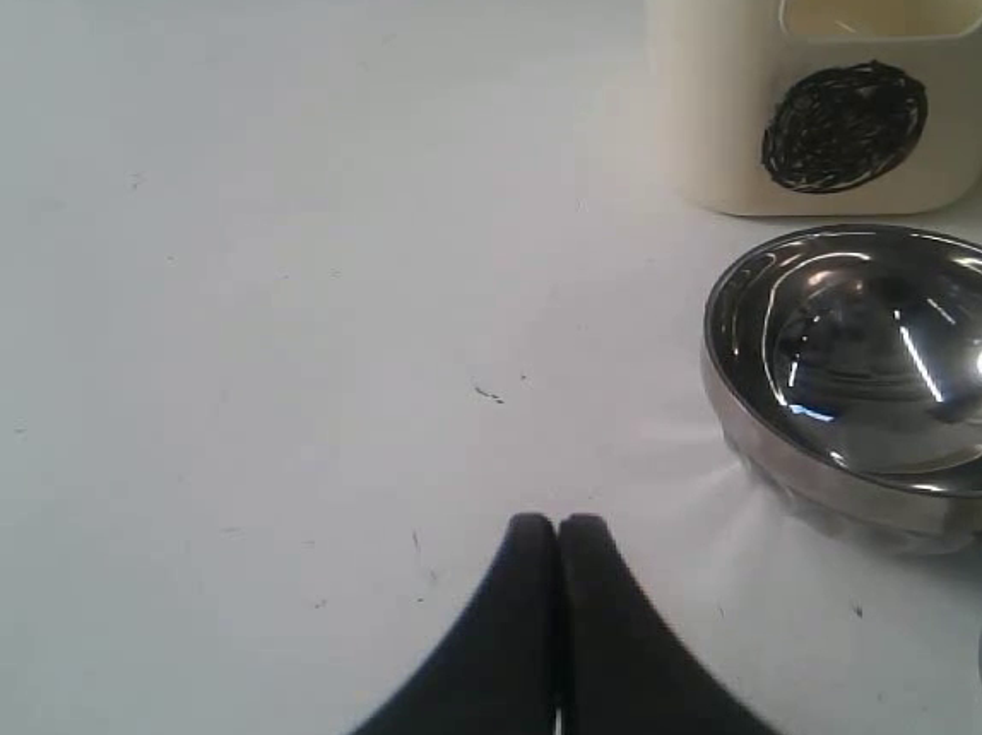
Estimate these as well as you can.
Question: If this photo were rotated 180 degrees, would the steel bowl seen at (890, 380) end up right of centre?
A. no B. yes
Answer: A.

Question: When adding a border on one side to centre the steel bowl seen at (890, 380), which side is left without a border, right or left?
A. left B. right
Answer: A.

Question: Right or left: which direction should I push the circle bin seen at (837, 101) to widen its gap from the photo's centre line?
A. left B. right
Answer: B.

